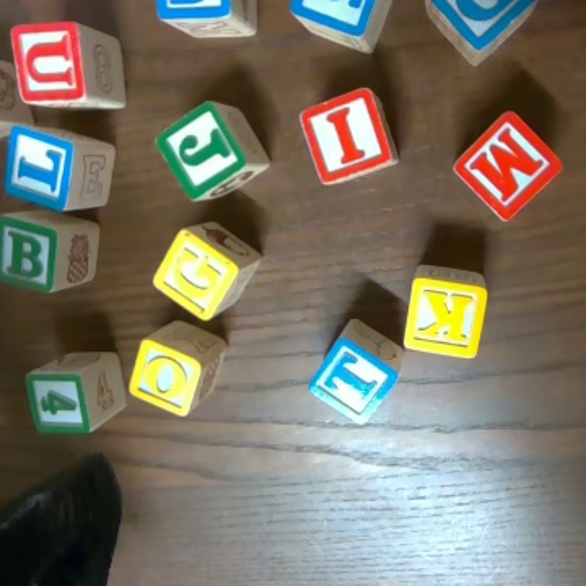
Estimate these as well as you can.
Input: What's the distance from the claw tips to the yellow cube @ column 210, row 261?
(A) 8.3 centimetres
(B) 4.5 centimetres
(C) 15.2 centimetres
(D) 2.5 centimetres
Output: C
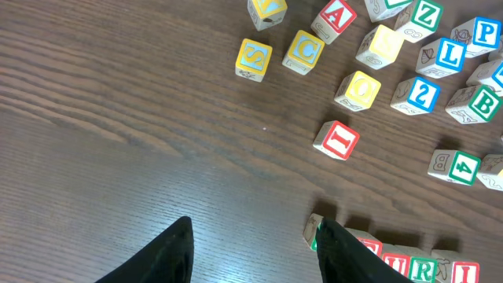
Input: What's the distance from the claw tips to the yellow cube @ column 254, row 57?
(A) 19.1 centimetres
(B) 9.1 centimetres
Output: A
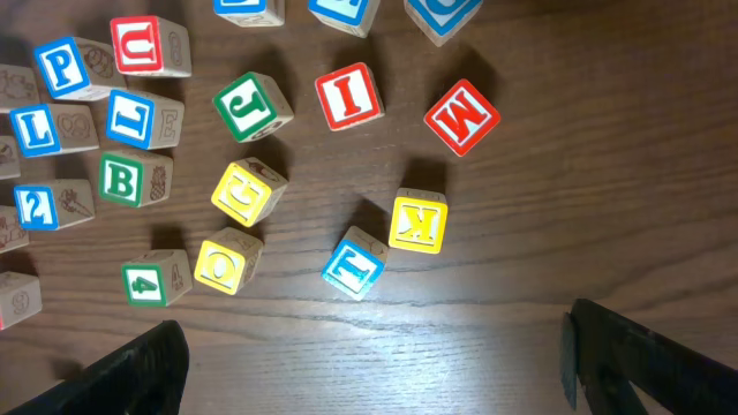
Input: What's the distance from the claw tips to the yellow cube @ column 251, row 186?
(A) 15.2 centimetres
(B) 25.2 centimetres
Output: A
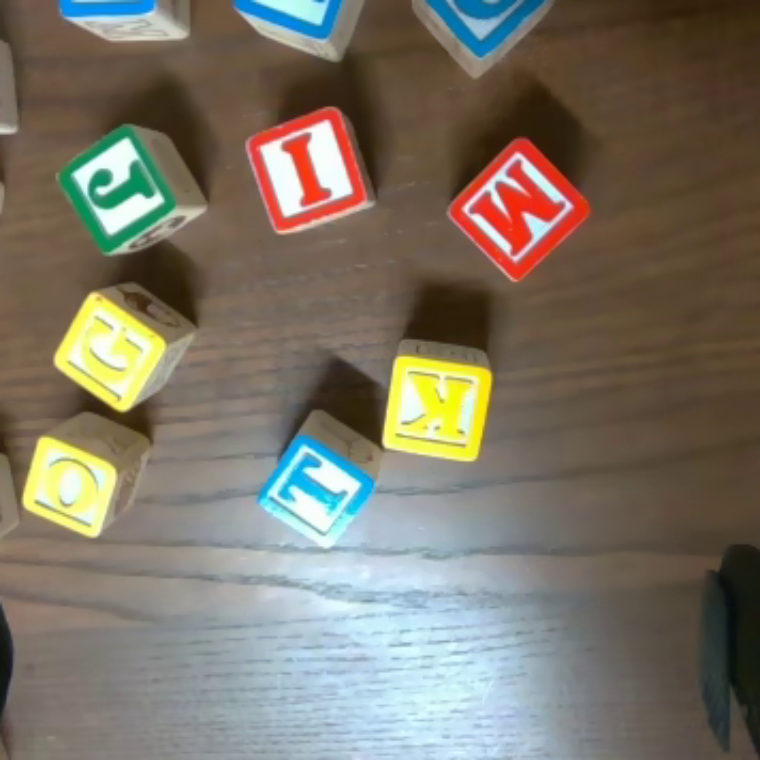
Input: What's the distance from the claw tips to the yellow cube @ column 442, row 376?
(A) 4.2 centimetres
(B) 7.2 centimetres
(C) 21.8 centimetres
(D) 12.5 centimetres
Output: D
